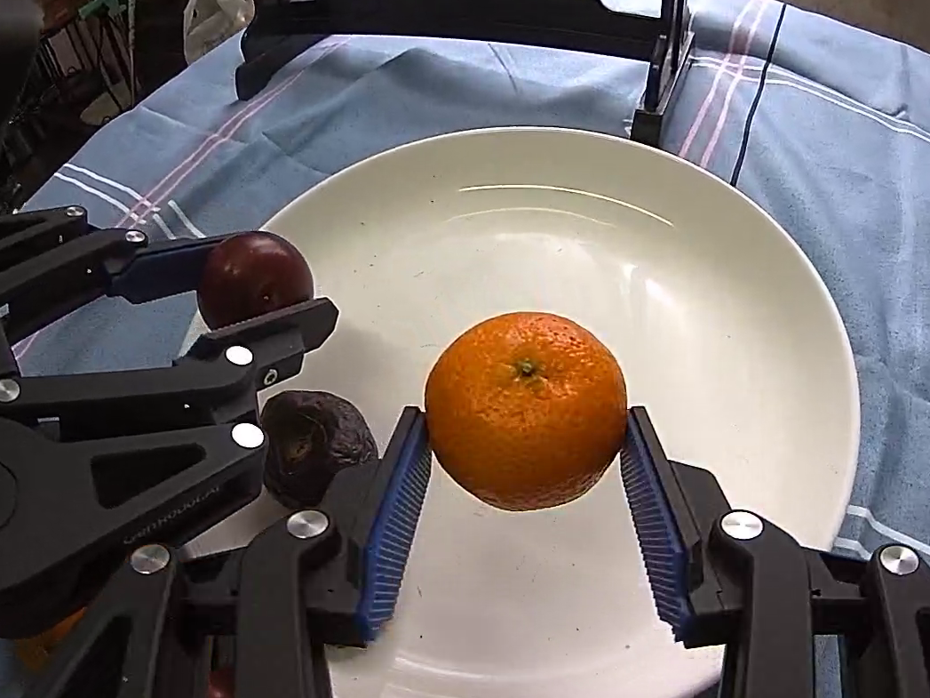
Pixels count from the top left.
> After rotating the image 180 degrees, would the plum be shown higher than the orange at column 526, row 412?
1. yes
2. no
2.
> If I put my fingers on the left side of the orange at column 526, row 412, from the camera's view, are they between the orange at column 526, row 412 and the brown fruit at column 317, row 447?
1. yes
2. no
1.
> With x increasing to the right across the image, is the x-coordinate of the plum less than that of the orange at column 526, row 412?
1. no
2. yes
2.
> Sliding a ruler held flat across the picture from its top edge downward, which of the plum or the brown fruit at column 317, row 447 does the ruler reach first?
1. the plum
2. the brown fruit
1.
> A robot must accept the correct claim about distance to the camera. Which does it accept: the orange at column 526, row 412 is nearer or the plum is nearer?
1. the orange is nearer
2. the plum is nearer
1.
